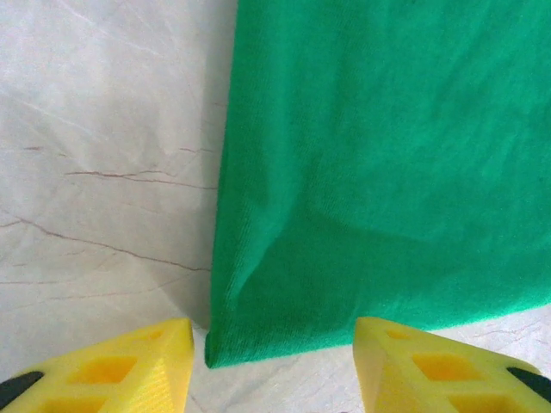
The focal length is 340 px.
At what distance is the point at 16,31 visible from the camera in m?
0.07

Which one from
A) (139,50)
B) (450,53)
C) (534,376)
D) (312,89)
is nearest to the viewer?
(534,376)

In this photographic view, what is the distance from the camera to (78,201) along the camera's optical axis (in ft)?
0.28

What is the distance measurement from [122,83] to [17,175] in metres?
0.03

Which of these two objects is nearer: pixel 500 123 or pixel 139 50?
pixel 139 50

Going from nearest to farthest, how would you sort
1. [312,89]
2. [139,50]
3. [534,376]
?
[534,376] < [139,50] < [312,89]

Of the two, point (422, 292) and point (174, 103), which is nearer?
point (174, 103)

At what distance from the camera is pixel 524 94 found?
0.15 meters

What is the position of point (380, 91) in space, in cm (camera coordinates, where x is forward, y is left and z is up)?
(11.5, -3.8, 4.0)

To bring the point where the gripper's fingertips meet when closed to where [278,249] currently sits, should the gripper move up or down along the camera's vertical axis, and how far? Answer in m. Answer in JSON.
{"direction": "up", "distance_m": 0.022}

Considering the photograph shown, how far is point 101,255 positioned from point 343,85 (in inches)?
3.47

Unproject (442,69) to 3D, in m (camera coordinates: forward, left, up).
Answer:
(0.126, -0.065, 0.052)

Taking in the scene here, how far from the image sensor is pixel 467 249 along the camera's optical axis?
140 mm

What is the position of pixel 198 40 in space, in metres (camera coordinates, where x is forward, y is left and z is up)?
(0.090, 0.019, 0.045)

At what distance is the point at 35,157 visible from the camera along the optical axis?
0.08 meters

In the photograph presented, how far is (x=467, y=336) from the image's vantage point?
0.17 meters

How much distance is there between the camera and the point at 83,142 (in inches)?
3.23

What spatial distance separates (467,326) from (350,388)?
2.90 inches

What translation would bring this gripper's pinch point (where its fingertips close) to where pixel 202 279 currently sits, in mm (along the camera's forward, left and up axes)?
(10, 21, 14)

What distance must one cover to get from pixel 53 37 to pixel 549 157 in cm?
19.9

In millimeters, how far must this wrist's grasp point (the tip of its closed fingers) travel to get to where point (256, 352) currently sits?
12

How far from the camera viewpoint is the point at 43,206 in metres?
0.08

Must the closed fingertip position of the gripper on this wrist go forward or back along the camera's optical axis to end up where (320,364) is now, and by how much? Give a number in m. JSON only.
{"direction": "forward", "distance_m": 0.036}

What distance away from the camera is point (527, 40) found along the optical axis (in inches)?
5.61

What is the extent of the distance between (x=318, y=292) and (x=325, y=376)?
4.4 cm

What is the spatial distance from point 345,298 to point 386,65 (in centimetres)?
8.0

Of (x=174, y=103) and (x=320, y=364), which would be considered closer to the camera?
(x=174, y=103)
